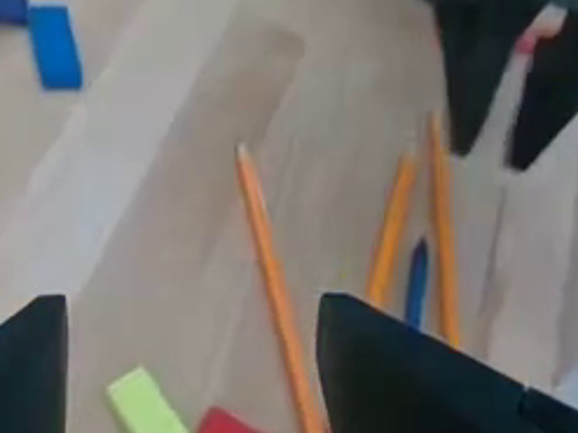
Ranking the surface at (232, 80) and the surface at (218, 275) by depth, the farther comes out as the surface at (232, 80).
Ranking the surface at (246, 424) and the surface at (396, 394) by depth, the farther comes out as the surface at (246, 424).
Ranking the surface at (249, 209) and the surface at (10, 246) by depth, the farther comes out as the surface at (249, 209).
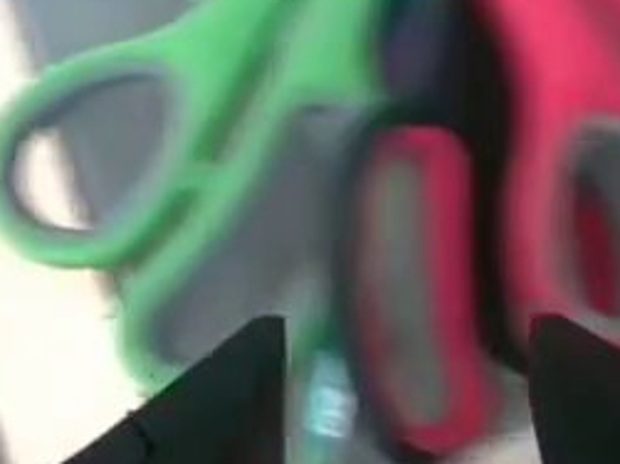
Ranking the surface at (53, 336) and the surface at (448, 228) by depth, the farther comes out as the surface at (53, 336).
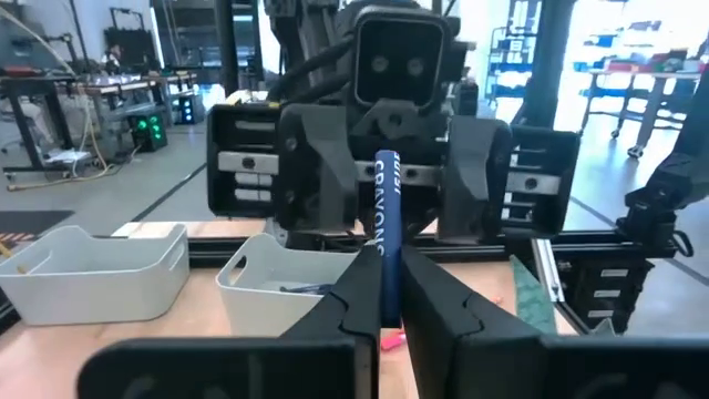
Ranking the surface at (95, 93) and the surface at (331, 133) by depth, the farther comes out as the surface at (95, 93).
